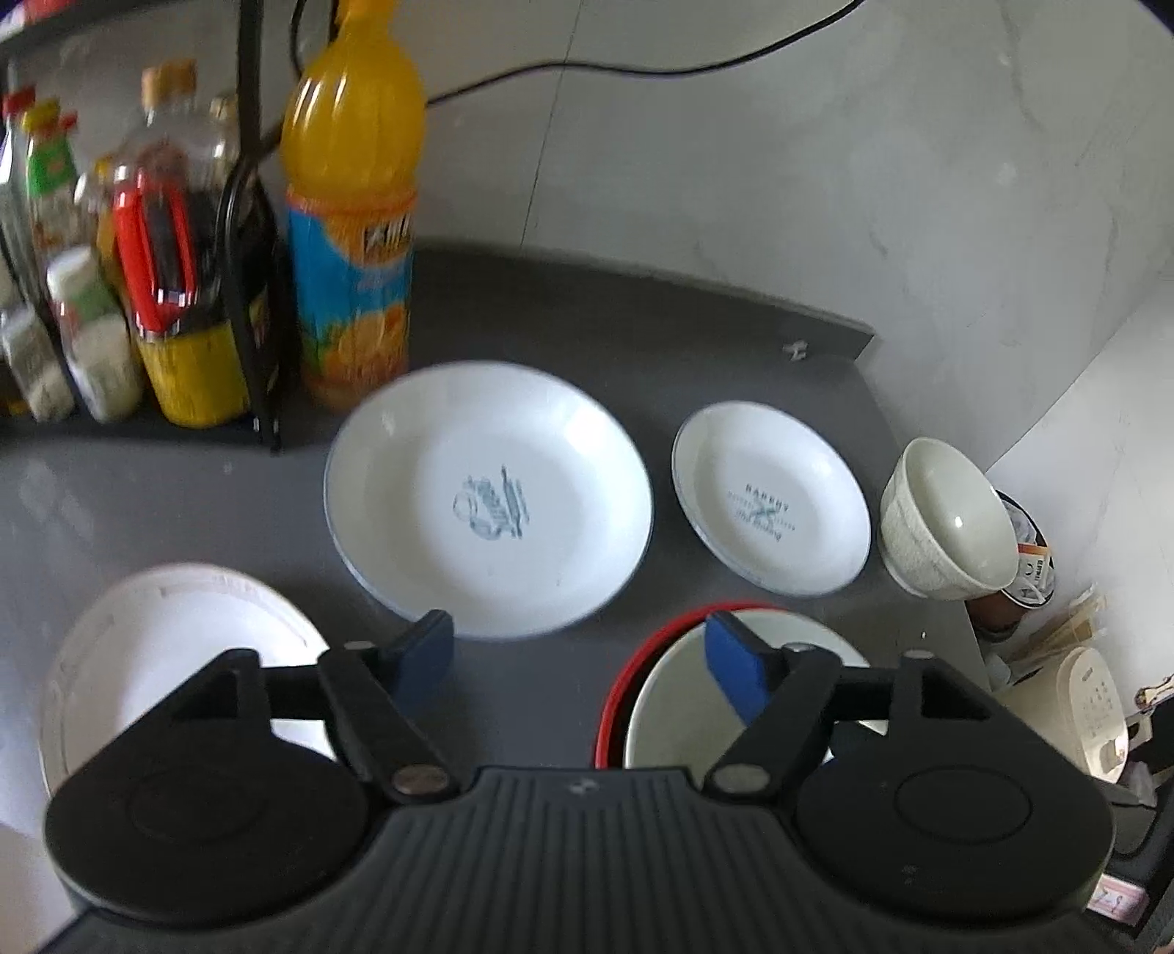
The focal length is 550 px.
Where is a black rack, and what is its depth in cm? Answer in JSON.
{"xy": [258, 425], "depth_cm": 32.3}
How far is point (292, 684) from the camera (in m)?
0.086
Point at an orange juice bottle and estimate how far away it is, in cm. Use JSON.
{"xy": [352, 137], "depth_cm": 21.7}
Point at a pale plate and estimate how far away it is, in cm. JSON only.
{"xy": [486, 494], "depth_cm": 36.7}
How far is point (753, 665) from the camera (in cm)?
10.5
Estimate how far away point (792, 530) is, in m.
0.415
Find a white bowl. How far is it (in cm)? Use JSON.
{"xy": [955, 541], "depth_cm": 43.5}
